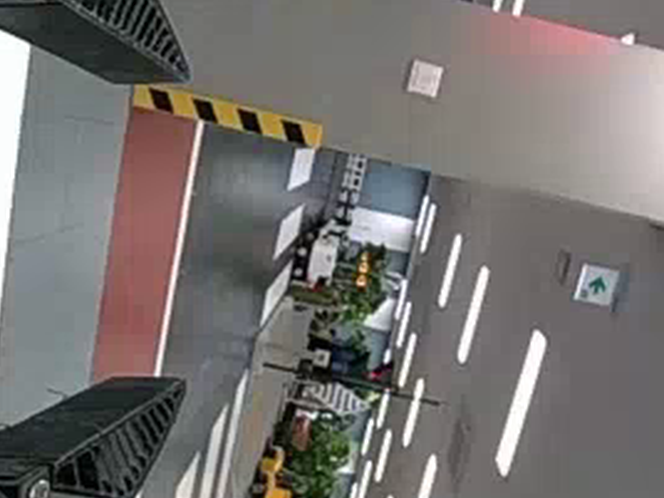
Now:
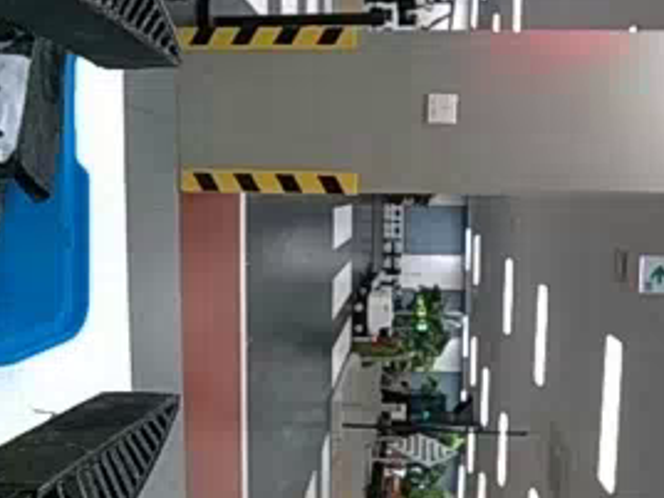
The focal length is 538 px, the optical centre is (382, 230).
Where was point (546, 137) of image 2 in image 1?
[522, 131]
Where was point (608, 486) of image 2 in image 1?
[502, 470]
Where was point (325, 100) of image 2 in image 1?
[306, 41]
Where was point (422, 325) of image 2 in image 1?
[361, 281]
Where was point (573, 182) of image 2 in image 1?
[538, 182]
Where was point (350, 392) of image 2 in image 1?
[277, 333]
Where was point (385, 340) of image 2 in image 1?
[322, 289]
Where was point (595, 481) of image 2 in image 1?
[492, 463]
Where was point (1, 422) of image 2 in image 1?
out of view
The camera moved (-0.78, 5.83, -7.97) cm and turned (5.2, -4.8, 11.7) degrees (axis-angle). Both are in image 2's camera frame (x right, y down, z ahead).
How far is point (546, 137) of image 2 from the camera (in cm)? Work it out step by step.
Match in image 1: (522, 131)
Lens distortion: small
With the camera's turn undone = (522, 131) rotated by (-5.2, 4.8, -11.7) degrees = (550, 148)
Disparity in y = 148 - 137 = 11 px
Pixels from centre = 148 - 230 = -82 px
Depth = (focal length * move down - pixels from centre * move ahead) / disparity = (538 * 5.83 - (-82) * (-7.97)) / 11 = (3136.54 - 653.54) / 11 = 2483 / 11 = 225.7 cm
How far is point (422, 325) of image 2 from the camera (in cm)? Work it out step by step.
Match in image 1: (361, 281)
Lens distortion: small
With the camera's turn undone = (361, 281) rotated by (-5.2, 4.8, -11.7) degrees = (422, 329)
Disparity in y = 329 - 325 = 4 px, too small to triangulate
Depth by eye ≈ 973.8 cm
